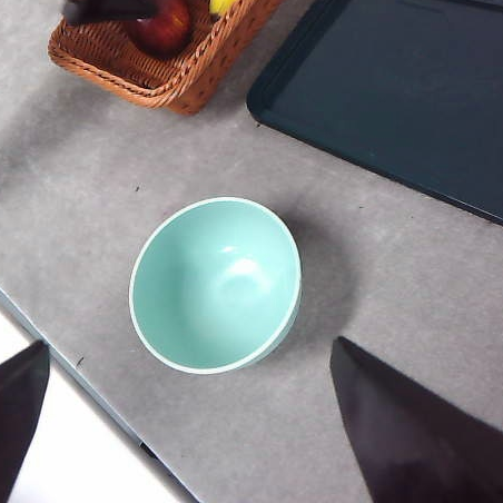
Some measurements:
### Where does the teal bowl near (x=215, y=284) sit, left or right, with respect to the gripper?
right

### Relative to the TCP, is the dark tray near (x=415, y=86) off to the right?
yes

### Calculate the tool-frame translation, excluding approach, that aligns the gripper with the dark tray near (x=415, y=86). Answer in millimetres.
right 166 mm and up 39 mm

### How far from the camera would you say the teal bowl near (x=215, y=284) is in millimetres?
approx. 382 mm

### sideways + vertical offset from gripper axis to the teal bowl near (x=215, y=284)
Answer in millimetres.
right 19 mm and down 102 mm

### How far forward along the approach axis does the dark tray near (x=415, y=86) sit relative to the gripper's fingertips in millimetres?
approx. 283 mm

